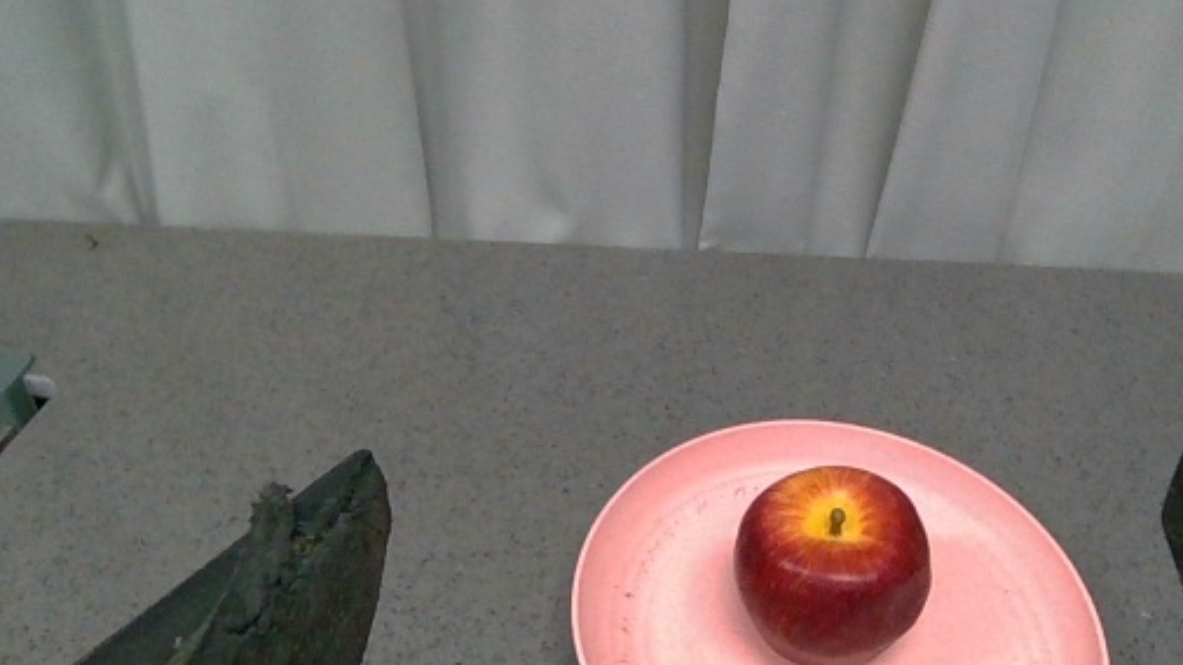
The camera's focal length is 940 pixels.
Where should a robot be, left or right of the apple, to push it away from the side edge of the picture it's nearest? right
To drag the apple toward the middle of the image, which side of it do you hold, left or right? left
